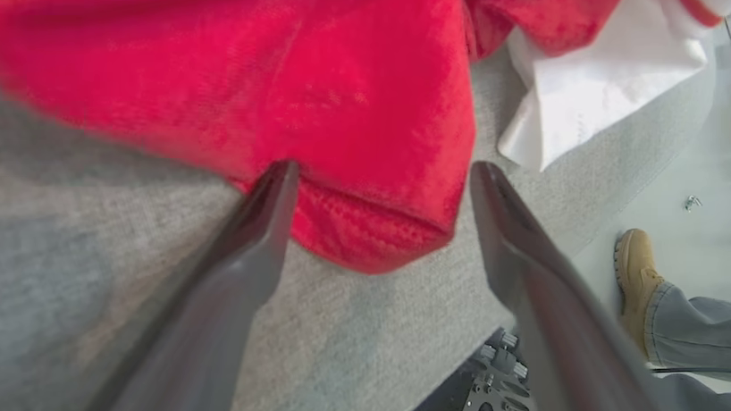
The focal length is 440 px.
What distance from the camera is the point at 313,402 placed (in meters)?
0.11

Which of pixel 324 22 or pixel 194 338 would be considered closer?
pixel 194 338

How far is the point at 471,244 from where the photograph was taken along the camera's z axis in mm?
142

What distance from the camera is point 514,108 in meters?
0.15

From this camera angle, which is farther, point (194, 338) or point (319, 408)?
point (319, 408)

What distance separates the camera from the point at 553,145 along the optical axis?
14.1 cm

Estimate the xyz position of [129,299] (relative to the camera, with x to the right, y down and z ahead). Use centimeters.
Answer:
(-4.0, 1.6, 7.6)

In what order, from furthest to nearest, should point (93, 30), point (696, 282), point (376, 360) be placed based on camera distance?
point (696, 282) > point (376, 360) > point (93, 30)

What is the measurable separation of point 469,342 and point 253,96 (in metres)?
0.11

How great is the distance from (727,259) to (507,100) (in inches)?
85.50

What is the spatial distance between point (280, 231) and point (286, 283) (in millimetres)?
17

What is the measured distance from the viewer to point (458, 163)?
3.89 inches

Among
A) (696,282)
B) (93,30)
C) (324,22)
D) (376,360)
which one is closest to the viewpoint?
(93,30)

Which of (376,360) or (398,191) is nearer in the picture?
(398,191)

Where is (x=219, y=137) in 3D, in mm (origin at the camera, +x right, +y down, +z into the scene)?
(-28, -13, 83)

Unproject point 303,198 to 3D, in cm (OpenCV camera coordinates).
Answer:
(-1.4, -0.2, 10.2)

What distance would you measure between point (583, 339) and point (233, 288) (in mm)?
55

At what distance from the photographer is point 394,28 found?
0.09m

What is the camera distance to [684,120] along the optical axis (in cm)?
28.5

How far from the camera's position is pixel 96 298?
72 mm

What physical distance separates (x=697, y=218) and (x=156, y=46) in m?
1.97

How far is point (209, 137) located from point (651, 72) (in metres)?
0.14

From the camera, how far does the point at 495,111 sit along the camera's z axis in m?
0.14
